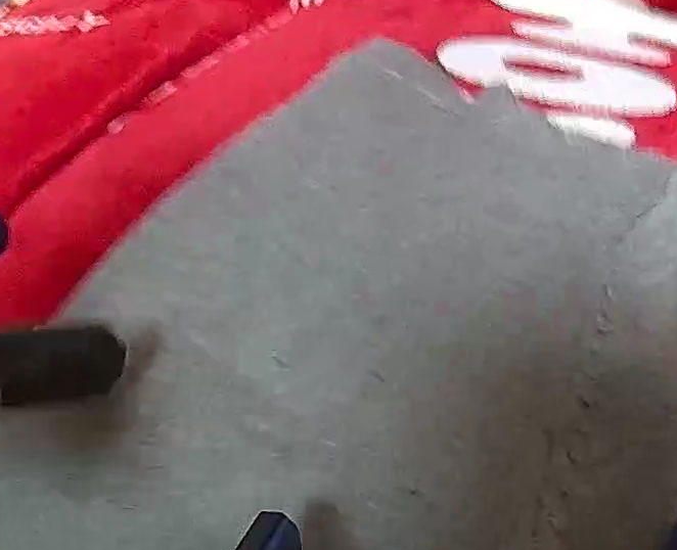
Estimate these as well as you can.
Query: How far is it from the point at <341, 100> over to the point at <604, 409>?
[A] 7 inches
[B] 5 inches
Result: [A]
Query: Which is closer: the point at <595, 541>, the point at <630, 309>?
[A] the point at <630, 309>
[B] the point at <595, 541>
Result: [B]
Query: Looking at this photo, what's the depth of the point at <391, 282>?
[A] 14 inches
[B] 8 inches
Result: [B]
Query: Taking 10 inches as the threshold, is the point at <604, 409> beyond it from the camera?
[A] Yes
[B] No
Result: [B]
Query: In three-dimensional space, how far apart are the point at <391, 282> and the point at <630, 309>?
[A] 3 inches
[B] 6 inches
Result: [A]
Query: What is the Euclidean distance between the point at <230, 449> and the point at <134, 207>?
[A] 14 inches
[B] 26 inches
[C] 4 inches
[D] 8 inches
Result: [D]
